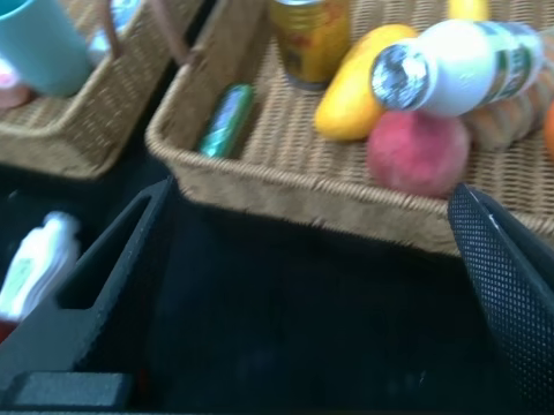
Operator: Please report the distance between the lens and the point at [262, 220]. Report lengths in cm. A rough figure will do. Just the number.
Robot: 31
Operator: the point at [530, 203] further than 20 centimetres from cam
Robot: Yes
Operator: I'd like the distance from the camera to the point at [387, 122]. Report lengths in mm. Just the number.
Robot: 254
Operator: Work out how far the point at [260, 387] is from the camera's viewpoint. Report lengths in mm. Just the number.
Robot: 247
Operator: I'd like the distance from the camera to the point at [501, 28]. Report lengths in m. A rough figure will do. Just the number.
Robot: 0.21
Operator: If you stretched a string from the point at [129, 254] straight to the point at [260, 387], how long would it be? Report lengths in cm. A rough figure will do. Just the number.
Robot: 19
